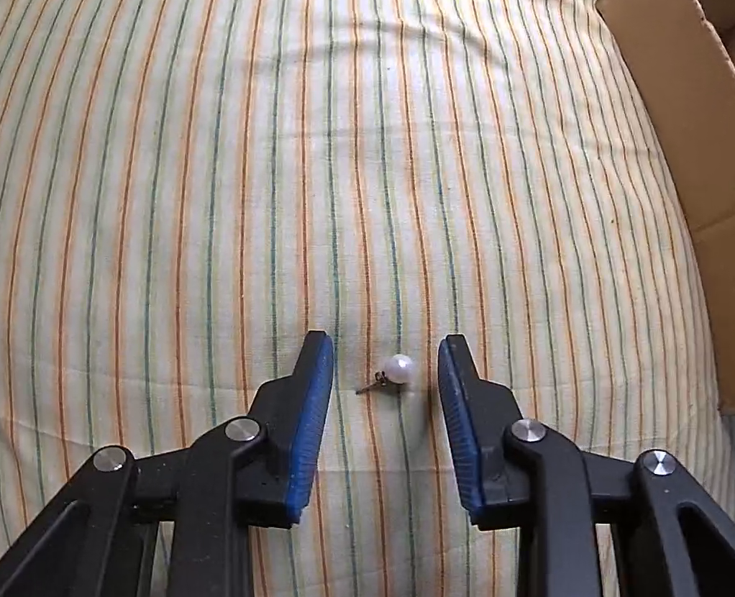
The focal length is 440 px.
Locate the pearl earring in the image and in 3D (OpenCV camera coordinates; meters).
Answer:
(398, 371), at (0.009, 0.022, 0.130)

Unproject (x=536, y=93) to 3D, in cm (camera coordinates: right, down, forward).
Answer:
(7.3, -8.7, 16.6)

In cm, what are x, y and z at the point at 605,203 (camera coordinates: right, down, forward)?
(10.2, -3.8, 16.7)

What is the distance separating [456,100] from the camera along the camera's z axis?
6.01 inches

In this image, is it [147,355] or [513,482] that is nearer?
[513,482]

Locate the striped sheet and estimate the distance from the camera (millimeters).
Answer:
[165, 154], 122 millimeters

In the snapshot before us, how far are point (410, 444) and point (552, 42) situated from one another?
188 millimetres

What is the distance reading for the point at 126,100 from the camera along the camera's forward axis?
0.119 metres

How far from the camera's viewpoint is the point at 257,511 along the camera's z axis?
0.068 metres

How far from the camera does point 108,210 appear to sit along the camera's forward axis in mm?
115

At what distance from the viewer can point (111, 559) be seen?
5.0 cm

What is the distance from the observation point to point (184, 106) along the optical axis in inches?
4.91

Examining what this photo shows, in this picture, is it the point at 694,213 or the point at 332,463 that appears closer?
the point at 332,463

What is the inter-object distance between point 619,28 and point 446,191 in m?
0.165

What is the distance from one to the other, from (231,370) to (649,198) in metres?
0.190

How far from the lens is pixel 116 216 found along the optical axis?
0.378 feet

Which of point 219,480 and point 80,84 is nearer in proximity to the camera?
point 219,480

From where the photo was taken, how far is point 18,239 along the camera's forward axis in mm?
104
